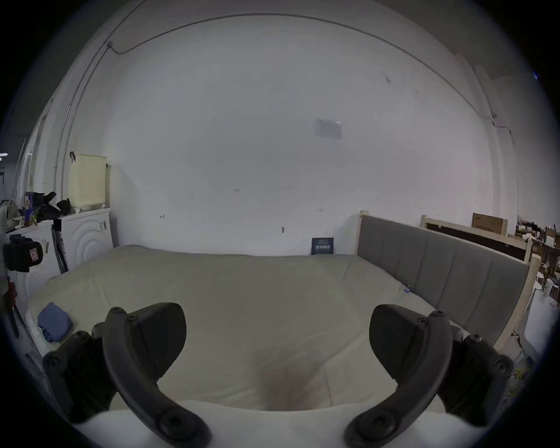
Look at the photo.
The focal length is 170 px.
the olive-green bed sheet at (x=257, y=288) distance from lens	71.0 centimetres
